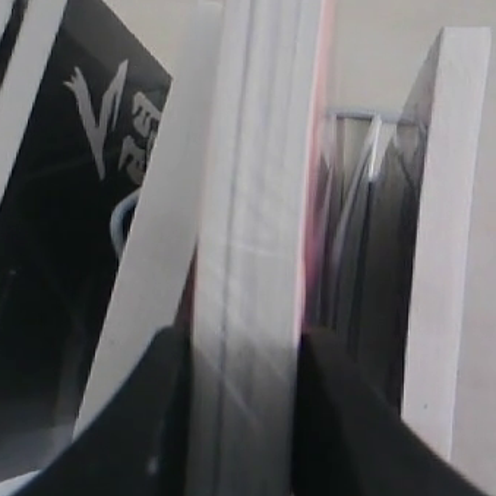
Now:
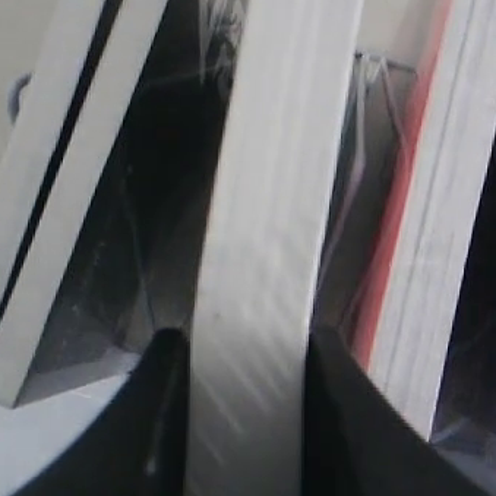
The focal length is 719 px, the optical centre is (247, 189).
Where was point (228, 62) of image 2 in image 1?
[139, 149]
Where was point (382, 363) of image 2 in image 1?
hidden
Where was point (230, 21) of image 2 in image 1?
[132, 114]
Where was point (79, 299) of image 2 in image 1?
out of view
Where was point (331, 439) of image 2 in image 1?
on the gripper
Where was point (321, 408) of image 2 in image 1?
on the gripper
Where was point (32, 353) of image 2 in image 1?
out of view
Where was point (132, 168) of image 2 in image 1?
[19, 266]
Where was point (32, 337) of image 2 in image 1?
out of view
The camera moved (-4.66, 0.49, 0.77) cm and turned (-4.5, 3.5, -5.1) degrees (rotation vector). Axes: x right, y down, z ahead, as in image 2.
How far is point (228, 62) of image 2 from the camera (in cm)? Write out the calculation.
Match in image 1: (139, 149)
Lens distortion: small
With the camera's turn undone = (139, 149) rotated by (4.5, -3.5, 5.1) degrees = (99, 80)
Disparity in x = 99 - 228 = -129 px
Pixels from centre = 99 - 247 = -148 px
Depth = (focal length · move right - pixels from centre · move ahead) / disparity = (719 · (-4.66) - (-148) · 0.77) / (-129) = (-3350.54 - (-113.96)) / (-129) = -3236.58 / (-129) = 25.1 cm
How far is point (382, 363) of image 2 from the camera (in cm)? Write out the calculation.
Match in image 1: hidden, so can't triangulate
Depth by eye ≈ 15.9 cm
